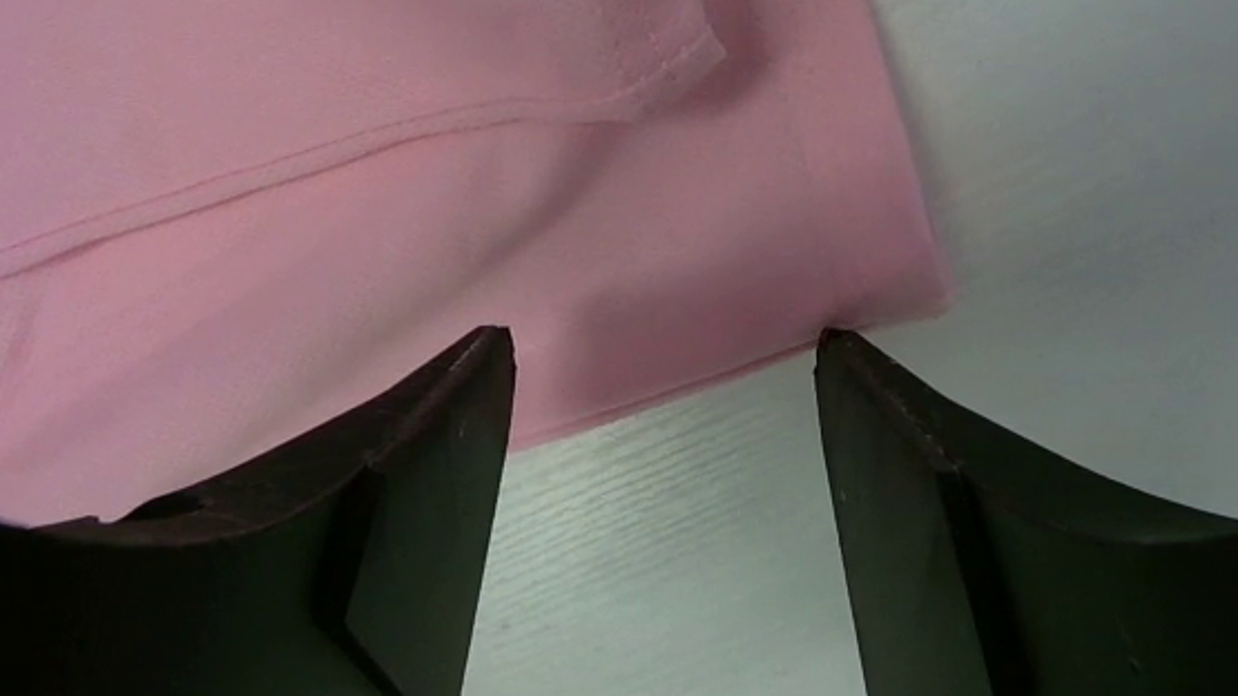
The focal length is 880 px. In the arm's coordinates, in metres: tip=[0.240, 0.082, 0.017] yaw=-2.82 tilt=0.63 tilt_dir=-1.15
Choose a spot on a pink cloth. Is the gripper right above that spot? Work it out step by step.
Pink cloth: pixel (393, 23)
Where the gripper would land: (669, 317)
Offset right in the picture ≈ -0.049 m
Offset up in the picture ≈ 0.054 m
Picture right, in the arm's axes = (cos(yaw), sin(yaw)) = (cos(-2.82), sin(-2.82)) = (-0.949, -0.316)
Picture up, in the arm's axes = (-sin(yaw), cos(yaw)) = (0.316, -0.949)
Move = offset right × picture right + offset up × picture up = -0.049 × (-0.949, -0.316) + 0.054 × (0.316, -0.949) = (0.064, -0.036) m
Goal = tip + move = (0.240, 0.082) + (0.064, -0.036) = (0.304, 0.046) m
Distance to move = √(0.064² + (-0.036)²) = 0.073 m
Lined up (within 0.02 m)? 0.073 ≥ 0.02, so no
